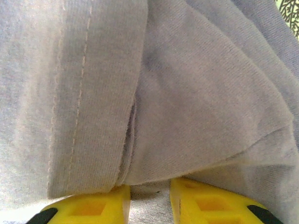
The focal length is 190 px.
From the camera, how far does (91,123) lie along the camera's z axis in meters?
0.061

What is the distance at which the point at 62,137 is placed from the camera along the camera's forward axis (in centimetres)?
6.0

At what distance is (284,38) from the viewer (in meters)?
0.077

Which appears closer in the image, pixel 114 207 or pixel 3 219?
pixel 114 207

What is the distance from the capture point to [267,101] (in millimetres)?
68

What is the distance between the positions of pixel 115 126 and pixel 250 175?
0.173 ft

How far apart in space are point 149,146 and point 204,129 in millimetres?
21

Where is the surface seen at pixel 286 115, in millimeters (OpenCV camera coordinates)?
(50, 1, 69)

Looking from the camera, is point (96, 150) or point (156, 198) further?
point (156, 198)

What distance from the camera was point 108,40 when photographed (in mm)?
62

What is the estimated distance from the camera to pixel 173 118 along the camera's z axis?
0.072 m

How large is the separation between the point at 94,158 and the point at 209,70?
5.0 centimetres

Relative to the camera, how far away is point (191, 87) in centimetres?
6.8

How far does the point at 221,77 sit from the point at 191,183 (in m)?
0.045

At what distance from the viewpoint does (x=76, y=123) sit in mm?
60

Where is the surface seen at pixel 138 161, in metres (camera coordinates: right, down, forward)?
(-0.004, 0.019, 0.072)

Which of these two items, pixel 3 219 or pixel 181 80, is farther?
pixel 3 219

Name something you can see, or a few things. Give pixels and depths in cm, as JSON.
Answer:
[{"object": "t-shirt", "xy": [197, 104], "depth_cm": 7.0}]
